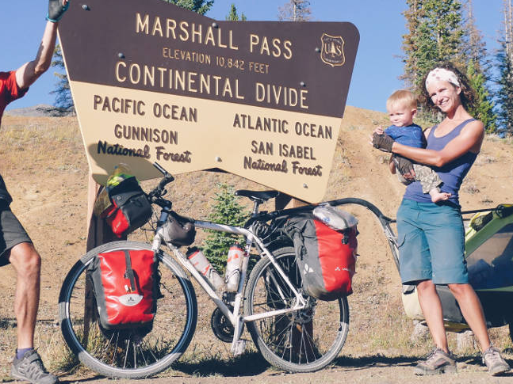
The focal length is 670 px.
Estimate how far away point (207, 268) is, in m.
4.73
